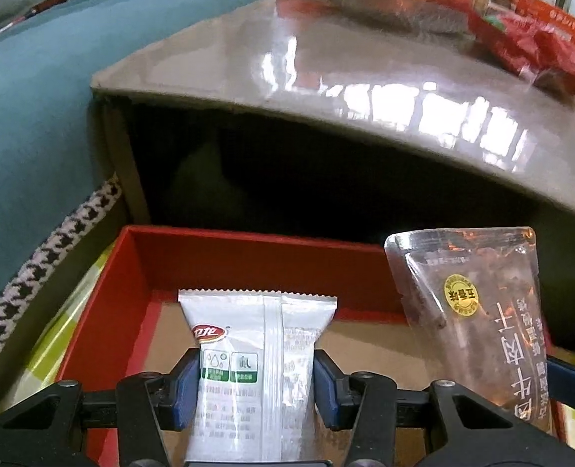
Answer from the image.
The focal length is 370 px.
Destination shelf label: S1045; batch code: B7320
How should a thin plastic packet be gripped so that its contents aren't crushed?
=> Gently, with light pressure
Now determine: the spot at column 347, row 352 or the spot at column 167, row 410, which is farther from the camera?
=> The spot at column 347, row 352.
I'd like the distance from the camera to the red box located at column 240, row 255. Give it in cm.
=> 23.7 cm.
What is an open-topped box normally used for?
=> Holding or storing items
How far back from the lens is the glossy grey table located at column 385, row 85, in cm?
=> 23.5 cm.
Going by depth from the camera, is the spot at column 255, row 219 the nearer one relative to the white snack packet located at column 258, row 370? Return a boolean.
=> False
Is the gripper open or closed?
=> The gripper is open, with its fingers apart.
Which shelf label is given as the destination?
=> S1045
